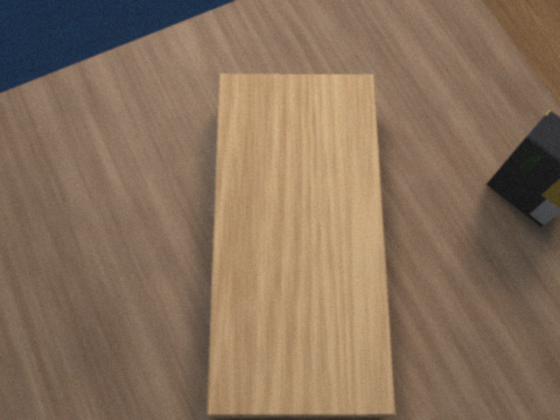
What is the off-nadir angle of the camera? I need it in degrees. 20
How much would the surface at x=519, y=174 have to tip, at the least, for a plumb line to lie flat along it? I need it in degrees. 0
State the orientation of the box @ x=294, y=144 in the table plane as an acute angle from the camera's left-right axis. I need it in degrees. 90
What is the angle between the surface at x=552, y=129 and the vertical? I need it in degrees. 90
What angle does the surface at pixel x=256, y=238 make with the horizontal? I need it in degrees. 0
